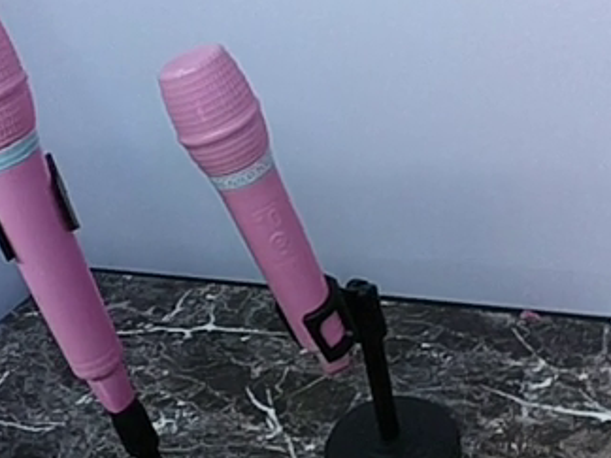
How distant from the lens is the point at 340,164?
2.271ft

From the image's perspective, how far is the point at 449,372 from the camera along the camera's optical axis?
1.910 feet

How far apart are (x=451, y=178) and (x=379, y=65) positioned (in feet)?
0.436

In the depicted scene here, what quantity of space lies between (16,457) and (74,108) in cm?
46.9

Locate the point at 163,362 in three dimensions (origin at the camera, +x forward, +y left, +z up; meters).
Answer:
(0.688, 0.157, -0.146)

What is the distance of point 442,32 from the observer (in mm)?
571

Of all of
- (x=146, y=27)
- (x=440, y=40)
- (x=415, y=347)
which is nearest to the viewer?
(x=440, y=40)

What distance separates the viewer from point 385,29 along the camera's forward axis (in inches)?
23.43

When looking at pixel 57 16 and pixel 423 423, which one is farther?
pixel 57 16

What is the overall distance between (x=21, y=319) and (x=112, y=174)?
24.5 centimetres

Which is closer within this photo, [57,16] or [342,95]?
[342,95]

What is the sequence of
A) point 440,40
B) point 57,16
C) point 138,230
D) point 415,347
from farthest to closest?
point 138,230 → point 57,16 → point 415,347 → point 440,40

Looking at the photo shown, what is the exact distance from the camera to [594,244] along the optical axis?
1.957 ft

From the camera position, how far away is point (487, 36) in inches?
21.78

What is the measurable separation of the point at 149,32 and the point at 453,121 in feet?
1.188

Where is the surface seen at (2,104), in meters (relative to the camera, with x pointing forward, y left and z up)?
(0.254, 0.129, 0.055)

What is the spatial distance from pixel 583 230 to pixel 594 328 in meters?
0.097

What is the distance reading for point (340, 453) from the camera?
49.9 cm

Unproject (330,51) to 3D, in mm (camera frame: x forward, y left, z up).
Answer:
(632, -26, 177)

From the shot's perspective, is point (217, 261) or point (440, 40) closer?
point (440, 40)

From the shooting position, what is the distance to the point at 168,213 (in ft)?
2.789

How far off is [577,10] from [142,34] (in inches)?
18.86

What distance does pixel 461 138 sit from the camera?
2.011 feet
